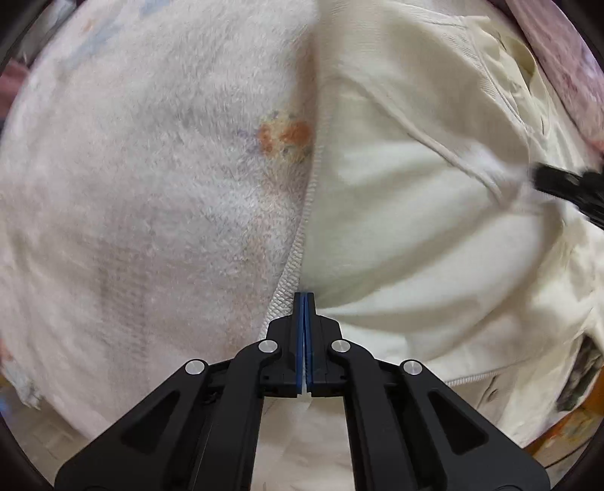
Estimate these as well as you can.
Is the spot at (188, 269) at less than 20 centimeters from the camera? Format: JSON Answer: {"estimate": true}
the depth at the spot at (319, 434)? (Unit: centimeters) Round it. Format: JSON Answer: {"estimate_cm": 15}
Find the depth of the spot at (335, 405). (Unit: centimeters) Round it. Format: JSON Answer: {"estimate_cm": 14}
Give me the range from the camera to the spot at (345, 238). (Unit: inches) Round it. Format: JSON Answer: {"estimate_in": 5}
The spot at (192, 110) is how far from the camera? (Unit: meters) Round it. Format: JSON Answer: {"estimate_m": 0.13}
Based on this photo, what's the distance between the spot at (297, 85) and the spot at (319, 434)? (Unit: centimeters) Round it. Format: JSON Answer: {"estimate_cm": 28}
